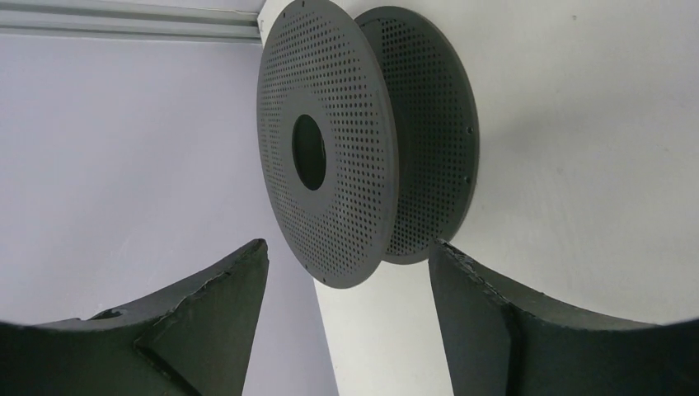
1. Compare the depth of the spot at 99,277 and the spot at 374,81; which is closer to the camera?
spot at 374,81
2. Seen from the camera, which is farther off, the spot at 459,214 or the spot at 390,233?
spot at 459,214
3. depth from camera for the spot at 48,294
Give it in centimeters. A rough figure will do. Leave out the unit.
38
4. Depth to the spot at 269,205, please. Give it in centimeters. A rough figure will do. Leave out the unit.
49
